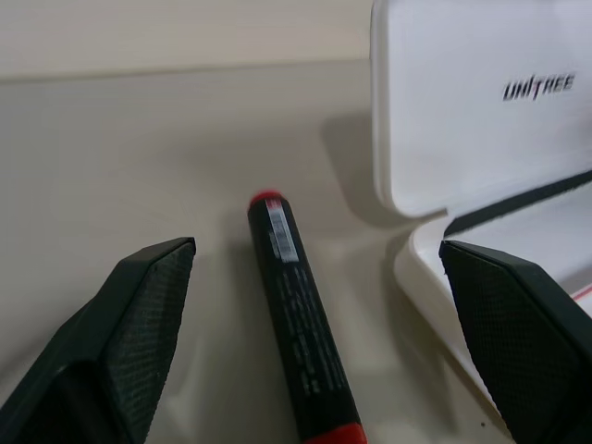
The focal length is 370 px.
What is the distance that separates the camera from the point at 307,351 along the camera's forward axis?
111 millimetres

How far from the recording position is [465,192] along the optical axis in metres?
0.161

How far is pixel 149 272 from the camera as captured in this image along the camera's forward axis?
0.075 meters

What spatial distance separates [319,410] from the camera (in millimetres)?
101

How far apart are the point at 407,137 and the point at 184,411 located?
0.121 meters

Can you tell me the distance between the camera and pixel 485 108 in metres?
0.156

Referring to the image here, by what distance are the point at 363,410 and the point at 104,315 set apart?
8.9cm

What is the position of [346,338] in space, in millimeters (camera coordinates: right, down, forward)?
(19, 42, 133)

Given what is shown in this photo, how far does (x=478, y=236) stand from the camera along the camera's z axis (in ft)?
0.535

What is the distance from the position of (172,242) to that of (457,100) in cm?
12.3

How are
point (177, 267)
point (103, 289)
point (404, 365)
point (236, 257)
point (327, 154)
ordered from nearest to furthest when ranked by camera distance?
1. point (103, 289)
2. point (177, 267)
3. point (404, 365)
4. point (236, 257)
5. point (327, 154)

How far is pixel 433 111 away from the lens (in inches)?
5.59

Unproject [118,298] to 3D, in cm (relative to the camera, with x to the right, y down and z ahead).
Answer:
(-3.3, 1.4, 6.7)

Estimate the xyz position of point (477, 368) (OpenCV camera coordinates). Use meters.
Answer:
(0.042, 0.033, 0.082)

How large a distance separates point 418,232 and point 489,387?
0.075m

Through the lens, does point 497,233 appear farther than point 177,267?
Yes

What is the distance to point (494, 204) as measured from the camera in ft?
0.531

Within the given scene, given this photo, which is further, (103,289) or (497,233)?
(497,233)

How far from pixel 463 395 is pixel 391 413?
1.05 inches

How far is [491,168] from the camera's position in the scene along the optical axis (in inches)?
6.64

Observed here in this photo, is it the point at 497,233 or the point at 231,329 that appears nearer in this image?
the point at 231,329

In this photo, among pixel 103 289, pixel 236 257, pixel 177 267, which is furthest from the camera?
pixel 236 257

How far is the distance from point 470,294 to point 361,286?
2.46 inches
